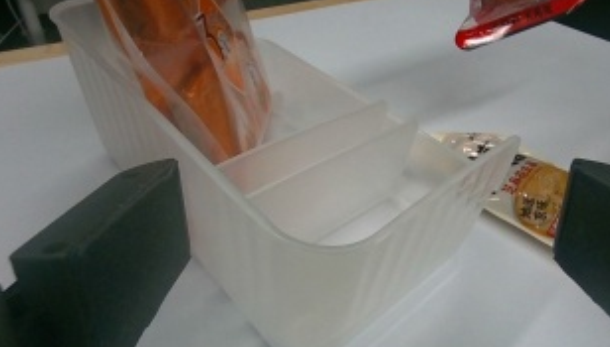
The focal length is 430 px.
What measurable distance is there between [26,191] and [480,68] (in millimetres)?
424

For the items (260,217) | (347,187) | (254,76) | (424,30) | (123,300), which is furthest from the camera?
(424,30)

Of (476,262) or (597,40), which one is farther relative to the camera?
(597,40)

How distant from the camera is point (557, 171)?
28.8 centimetres

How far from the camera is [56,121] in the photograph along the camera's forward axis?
1.079 feet

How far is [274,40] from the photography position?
0.475 meters

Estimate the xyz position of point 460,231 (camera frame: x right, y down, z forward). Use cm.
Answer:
(7.8, 2.9, 20.8)

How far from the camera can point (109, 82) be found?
0.204 m

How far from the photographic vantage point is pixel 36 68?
0.389 metres

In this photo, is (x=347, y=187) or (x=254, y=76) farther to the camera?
(x=254, y=76)

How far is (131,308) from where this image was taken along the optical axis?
7.3 centimetres

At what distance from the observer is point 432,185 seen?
0.828ft

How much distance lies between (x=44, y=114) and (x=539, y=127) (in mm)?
404

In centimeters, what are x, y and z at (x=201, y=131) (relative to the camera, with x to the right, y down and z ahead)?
(-4.5, -1.8, 19.3)

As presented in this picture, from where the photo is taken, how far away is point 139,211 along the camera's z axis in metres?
0.076

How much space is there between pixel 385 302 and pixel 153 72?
136 millimetres

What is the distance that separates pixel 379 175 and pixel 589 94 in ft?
1.083
